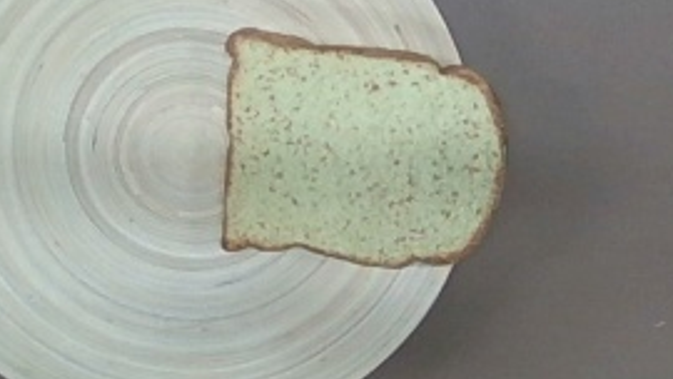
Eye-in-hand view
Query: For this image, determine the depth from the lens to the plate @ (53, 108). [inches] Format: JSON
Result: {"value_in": 20.0}
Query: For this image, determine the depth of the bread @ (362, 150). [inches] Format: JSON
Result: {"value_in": 19.1}
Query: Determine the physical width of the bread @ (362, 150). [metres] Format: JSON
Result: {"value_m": 0.141}
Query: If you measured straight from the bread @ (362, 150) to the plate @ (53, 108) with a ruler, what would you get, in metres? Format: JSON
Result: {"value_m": 0.165}
